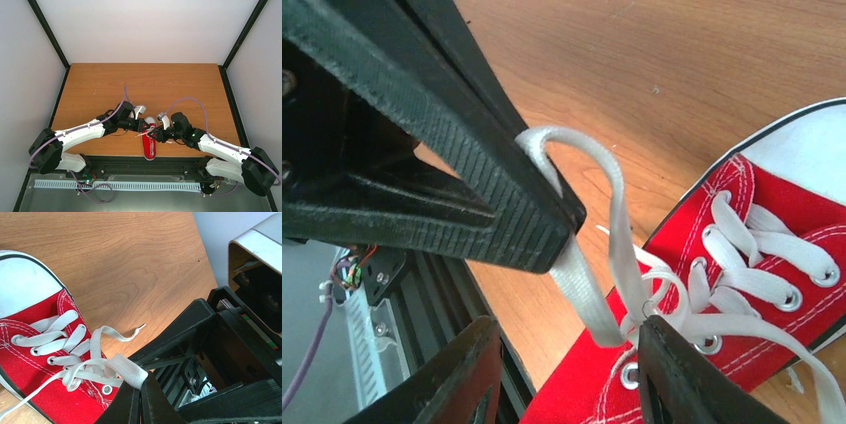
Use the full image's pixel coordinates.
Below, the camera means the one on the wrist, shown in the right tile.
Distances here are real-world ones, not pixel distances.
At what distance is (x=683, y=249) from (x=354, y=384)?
0.340m

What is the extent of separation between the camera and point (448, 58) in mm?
71

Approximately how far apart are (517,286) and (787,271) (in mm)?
181

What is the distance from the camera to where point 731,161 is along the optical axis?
164 mm

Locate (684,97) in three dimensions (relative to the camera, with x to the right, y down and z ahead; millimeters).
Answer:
(82, -78, 234)

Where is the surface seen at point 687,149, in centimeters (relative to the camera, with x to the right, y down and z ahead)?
(7.8, -3.9, 21.9)

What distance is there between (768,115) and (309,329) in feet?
1.737

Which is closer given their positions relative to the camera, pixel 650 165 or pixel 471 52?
pixel 471 52

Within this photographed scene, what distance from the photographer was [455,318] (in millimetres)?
285

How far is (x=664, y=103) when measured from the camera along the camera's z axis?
242mm

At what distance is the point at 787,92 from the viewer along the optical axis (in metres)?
0.195

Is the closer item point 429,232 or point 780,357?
point 429,232

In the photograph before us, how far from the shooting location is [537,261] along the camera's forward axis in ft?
0.235

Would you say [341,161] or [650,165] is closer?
[341,161]

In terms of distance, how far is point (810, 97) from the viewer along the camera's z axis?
0.188m

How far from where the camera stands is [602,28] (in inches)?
12.18

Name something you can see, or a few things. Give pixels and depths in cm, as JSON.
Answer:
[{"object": "metal eyelets", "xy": [791, 300], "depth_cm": 12.0}]

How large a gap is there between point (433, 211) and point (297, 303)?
1.746 feet
